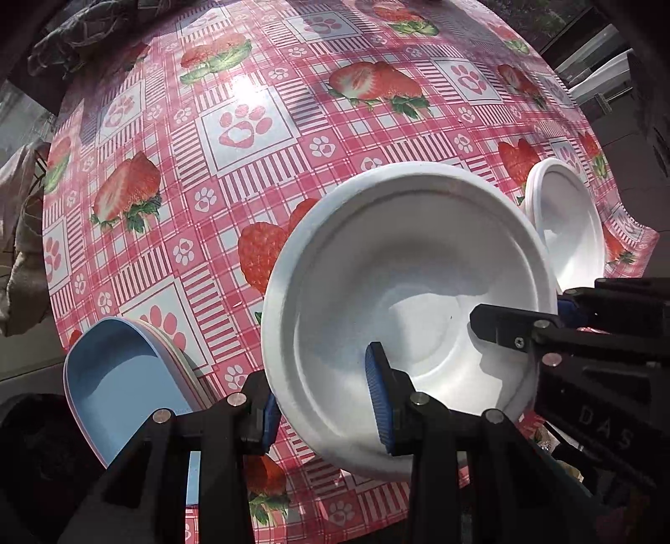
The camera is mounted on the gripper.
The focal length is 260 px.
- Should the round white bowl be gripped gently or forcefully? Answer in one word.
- Gently
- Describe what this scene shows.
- A table is covered with a pink and white cloth printed with strawberries and paw prints. Black gripper jaws reach in from the bottom and right, around a round white bowl. More white dishes sit on the right, and a stack of coloured dishes sits on the left.
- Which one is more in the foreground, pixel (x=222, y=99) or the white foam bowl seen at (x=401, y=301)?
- The white foam bowl seen at (x=401, y=301) is closer to the camera.
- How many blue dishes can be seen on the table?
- There is one blue dish visible.
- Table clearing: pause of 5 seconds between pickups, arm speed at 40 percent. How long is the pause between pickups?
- 5 seconds
